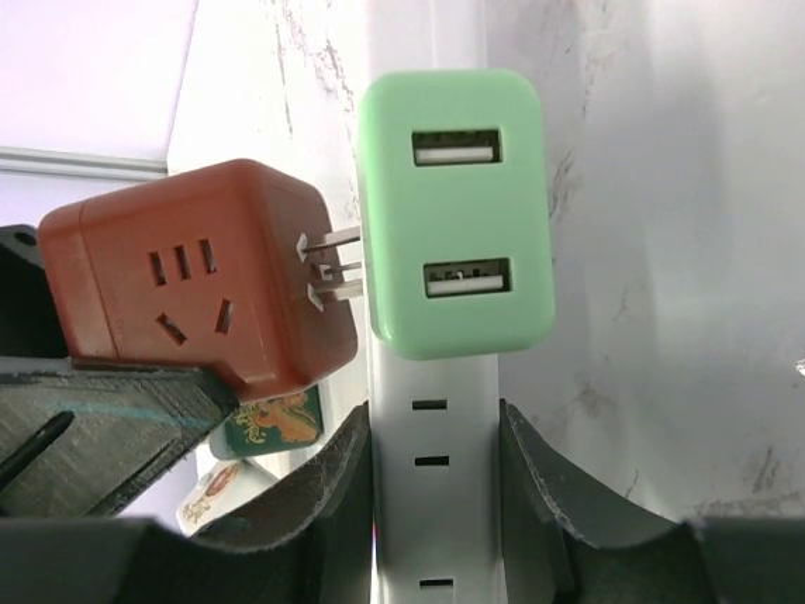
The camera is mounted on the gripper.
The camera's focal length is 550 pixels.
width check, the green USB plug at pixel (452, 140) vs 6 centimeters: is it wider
no
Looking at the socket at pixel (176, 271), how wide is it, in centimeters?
4.7 centimeters
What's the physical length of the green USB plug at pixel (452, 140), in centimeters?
4.9 centimeters
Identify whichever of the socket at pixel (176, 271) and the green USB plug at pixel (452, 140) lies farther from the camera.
the socket
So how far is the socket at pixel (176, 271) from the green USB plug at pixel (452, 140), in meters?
0.071 meters
